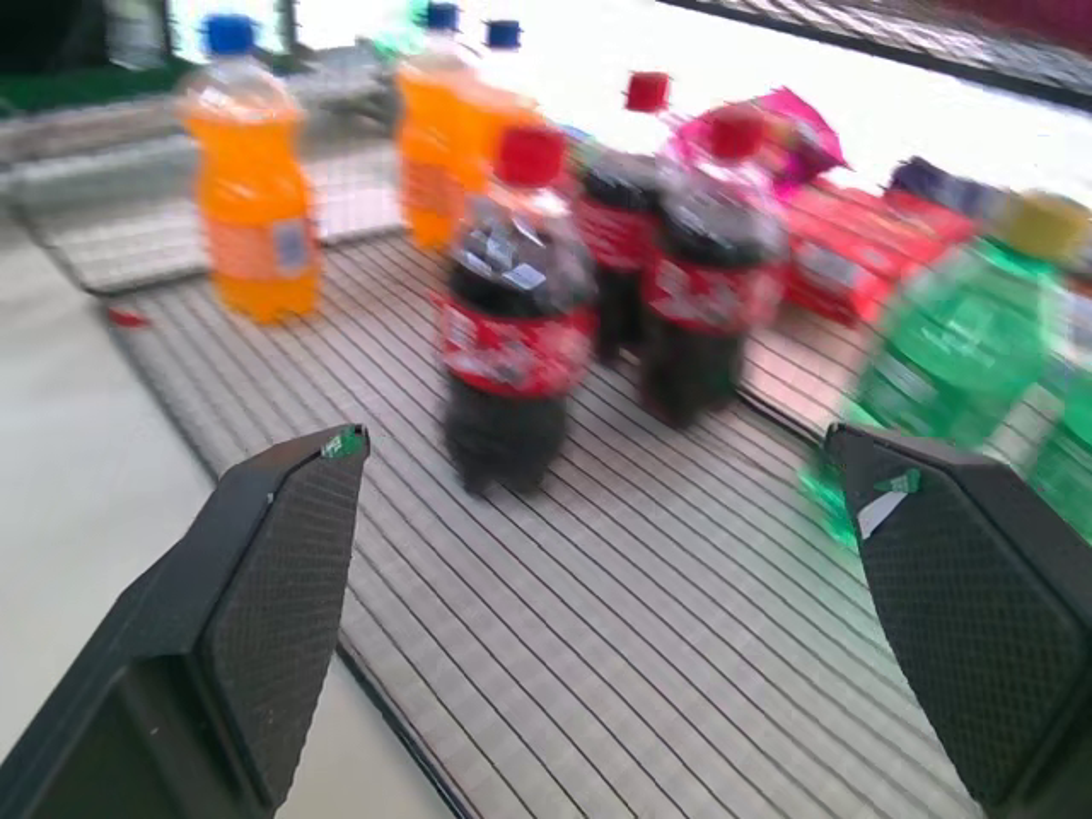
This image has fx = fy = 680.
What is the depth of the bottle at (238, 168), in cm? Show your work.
Real span: about 5.3 cm
Edge pixels: (197, 176), (298, 158)
Apparent span = sqrt((298 - 197)^2 + (176 - 158)^2) = 103 px
Depth = focal length * real span / apparent span = 680 * 5.3 / 103 = 35.0 cm
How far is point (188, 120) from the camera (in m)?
0.339
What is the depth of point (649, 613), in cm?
28.0
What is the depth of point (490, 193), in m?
0.256
